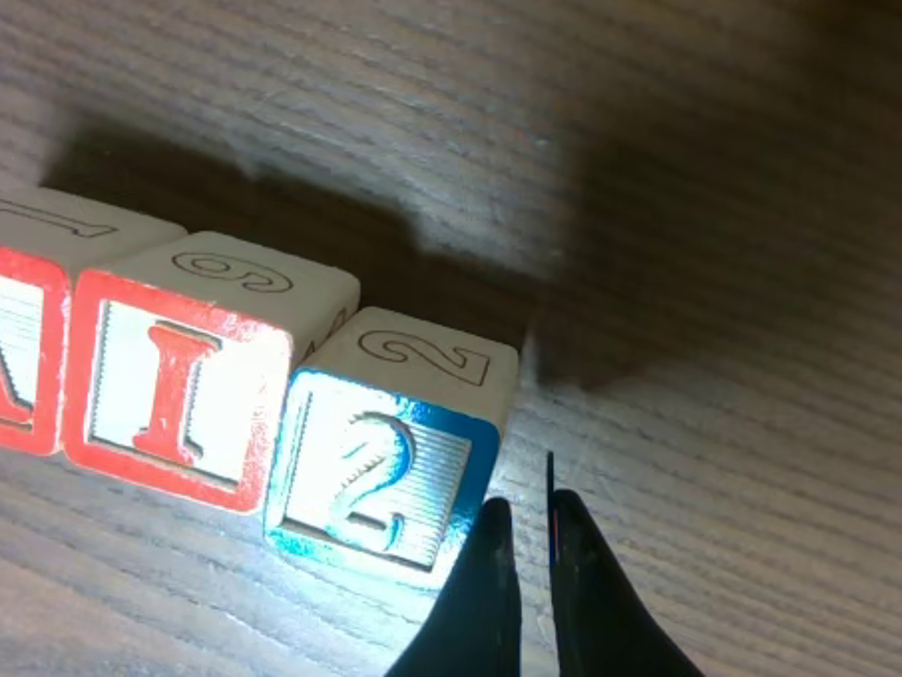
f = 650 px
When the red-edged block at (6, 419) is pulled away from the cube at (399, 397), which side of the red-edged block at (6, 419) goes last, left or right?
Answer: right
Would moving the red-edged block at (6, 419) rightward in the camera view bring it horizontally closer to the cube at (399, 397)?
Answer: yes
